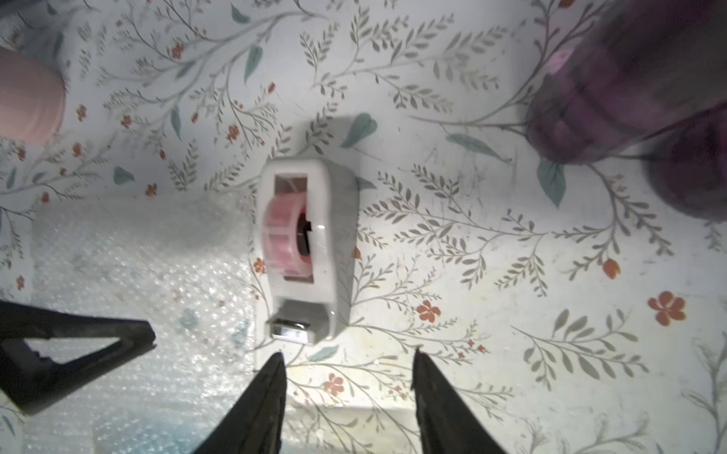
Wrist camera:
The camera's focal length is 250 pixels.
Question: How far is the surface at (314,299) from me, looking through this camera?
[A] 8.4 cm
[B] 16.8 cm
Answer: B

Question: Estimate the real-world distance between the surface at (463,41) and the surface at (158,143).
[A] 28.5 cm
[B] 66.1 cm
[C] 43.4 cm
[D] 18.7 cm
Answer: A

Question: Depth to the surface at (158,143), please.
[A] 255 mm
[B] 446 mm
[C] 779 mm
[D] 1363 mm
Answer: A

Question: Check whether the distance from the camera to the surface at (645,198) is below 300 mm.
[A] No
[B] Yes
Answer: B

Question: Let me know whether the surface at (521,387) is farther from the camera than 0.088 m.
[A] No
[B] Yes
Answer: B

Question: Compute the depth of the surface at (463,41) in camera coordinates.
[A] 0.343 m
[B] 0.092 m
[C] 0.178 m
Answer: C

